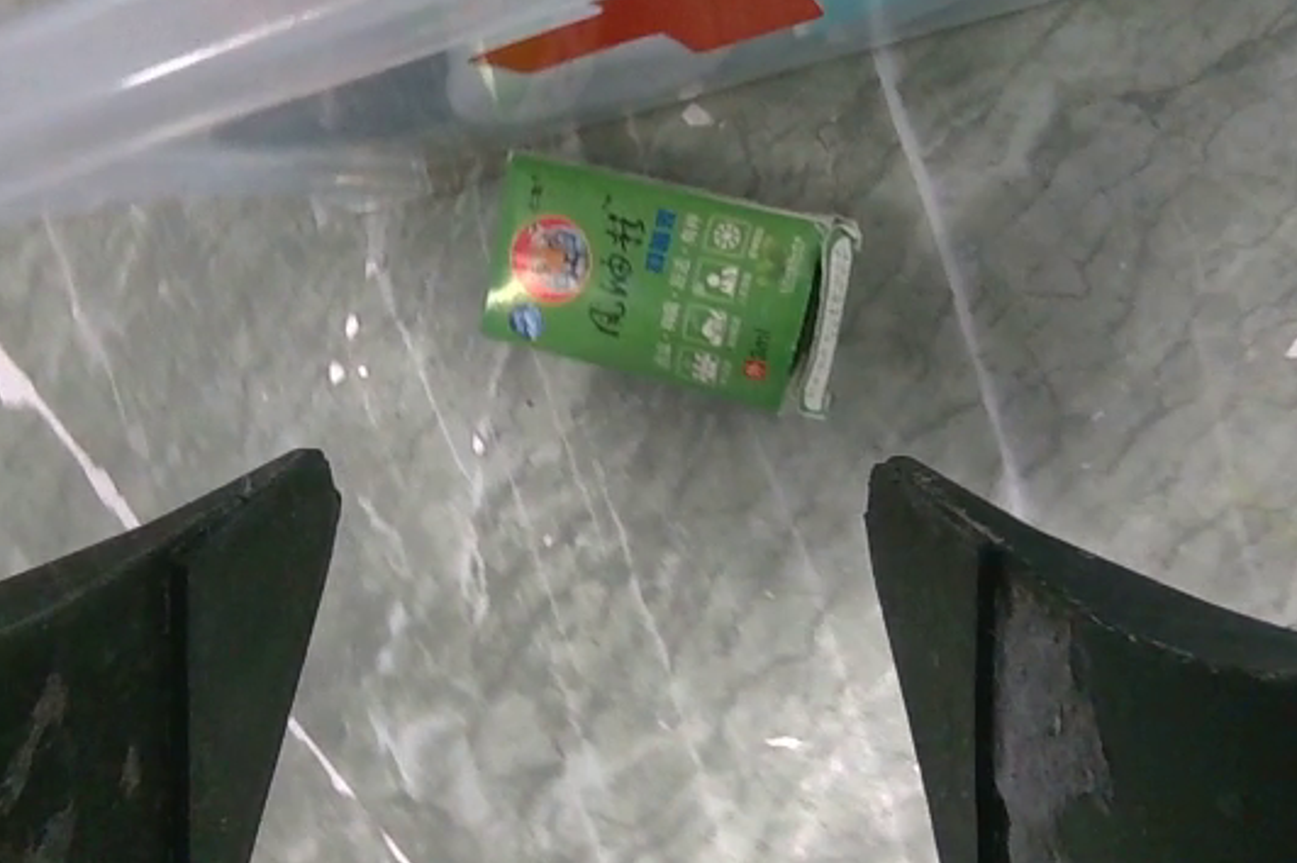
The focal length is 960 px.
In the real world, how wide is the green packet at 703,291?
I'd estimate 3 centimetres.

